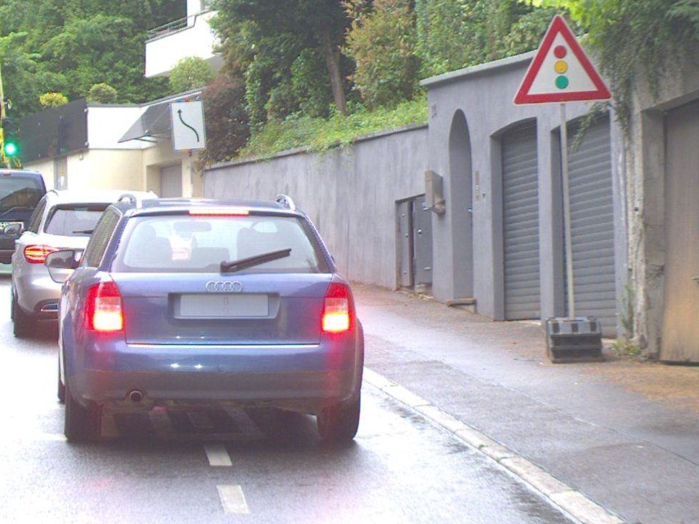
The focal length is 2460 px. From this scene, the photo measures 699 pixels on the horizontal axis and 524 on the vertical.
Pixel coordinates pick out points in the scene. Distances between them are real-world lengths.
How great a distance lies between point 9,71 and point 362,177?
1264 inches

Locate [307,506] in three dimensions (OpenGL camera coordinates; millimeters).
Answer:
(-201, -1167, -11863)

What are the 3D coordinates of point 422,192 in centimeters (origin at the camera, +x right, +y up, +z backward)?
(93, 89, -3139)

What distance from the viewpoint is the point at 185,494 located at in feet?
39.9

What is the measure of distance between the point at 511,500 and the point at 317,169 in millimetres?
26444

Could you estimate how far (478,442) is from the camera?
1485 centimetres

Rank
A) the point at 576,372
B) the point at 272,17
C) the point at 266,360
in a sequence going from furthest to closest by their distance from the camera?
the point at 272,17, the point at 576,372, the point at 266,360

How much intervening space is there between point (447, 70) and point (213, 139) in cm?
1114

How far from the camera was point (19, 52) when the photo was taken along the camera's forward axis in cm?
5897

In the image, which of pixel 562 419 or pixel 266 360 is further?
pixel 562 419

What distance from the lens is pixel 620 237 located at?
22.4 meters

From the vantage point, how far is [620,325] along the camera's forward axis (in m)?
22.4

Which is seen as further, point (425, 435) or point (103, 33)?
point (103, 33)

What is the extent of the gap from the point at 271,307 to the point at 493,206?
13.8 m

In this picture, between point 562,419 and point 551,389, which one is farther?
point 551,389

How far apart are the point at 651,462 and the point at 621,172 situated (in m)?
9.41

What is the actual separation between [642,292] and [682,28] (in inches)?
150

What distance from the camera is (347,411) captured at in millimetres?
13707

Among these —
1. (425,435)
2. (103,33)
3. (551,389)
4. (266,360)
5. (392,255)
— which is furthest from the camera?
(103,33)

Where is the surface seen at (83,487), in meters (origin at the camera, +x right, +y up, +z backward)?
(-1.34, -1.14, -12.47)

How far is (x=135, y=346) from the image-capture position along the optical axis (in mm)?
13524

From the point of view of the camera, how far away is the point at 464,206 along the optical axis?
28720mm

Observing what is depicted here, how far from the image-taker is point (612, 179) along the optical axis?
20.5m
